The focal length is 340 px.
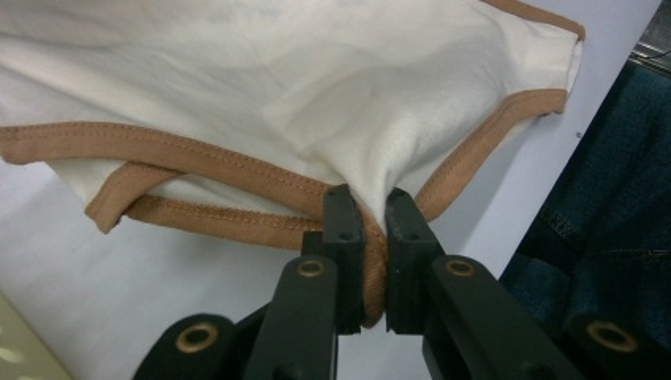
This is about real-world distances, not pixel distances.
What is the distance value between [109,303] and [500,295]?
0.527 feet

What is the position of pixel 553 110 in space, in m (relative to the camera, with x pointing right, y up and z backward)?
(0.107, 0.040, -0.167)

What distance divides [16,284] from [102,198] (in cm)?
10.2

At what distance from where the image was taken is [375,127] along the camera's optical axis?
12.4 cm

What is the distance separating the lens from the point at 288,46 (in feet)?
0.636

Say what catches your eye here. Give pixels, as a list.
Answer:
- fabric (317, 72)

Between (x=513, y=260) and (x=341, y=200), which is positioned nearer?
(x=341, y=200)

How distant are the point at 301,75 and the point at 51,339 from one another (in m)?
0.167

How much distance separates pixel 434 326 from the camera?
73 millimetres

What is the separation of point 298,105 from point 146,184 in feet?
0.289

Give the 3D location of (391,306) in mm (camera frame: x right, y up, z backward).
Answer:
(13, -27, -81)

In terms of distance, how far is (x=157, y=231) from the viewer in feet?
0.535

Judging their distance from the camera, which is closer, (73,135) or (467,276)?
(467,276)

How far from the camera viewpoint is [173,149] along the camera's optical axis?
0.338 ft

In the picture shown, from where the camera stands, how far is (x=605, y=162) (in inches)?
10.16

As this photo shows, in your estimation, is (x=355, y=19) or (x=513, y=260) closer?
(x=355, y=19)

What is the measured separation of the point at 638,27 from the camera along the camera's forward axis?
198 millimetres

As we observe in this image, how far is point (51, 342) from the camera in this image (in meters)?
0.145
